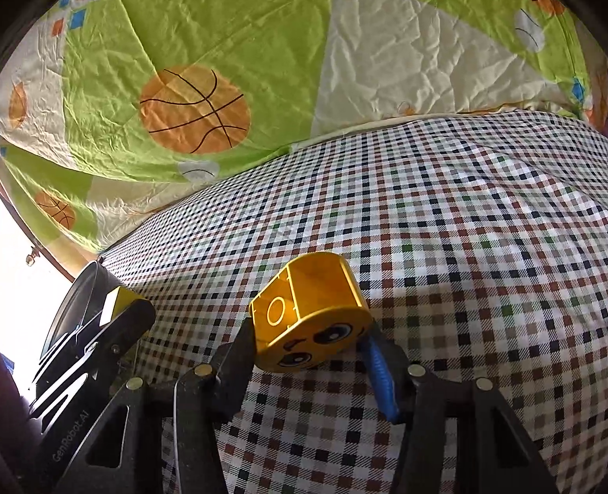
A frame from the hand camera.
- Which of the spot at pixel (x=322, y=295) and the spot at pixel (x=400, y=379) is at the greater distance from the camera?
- the spot at pixel (x=322, y=295)
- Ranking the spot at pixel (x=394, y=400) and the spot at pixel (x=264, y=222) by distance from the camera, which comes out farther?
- the spot at pixel (x=264, y=222)
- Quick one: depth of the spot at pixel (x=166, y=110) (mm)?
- 254mm
